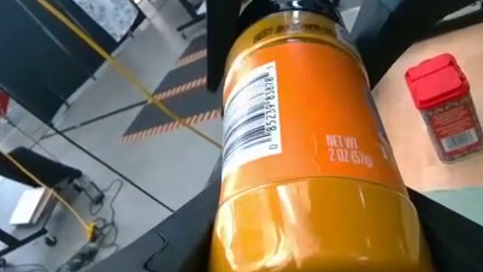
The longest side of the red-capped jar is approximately 9.9 centimeters.
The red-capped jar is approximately 4.3 centimeters in width.
